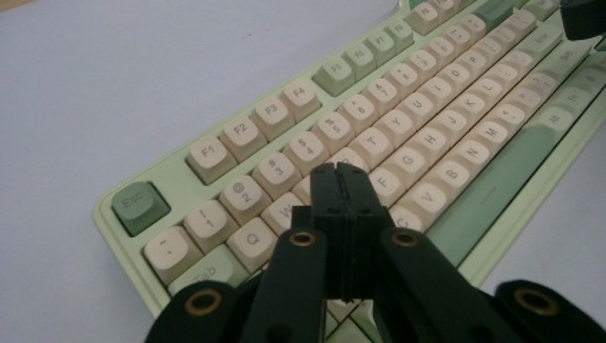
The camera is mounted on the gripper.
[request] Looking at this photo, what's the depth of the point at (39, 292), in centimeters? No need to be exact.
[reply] roughly 15 cm
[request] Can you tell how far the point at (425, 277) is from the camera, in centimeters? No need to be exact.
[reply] roughly 6 cm
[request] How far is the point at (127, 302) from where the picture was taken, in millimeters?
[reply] roughly 146 mm
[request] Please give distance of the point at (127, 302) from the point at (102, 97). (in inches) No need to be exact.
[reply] roughly 6 in
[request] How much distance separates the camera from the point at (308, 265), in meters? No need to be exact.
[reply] roughly 0.06 m
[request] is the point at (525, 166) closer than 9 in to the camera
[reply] yes
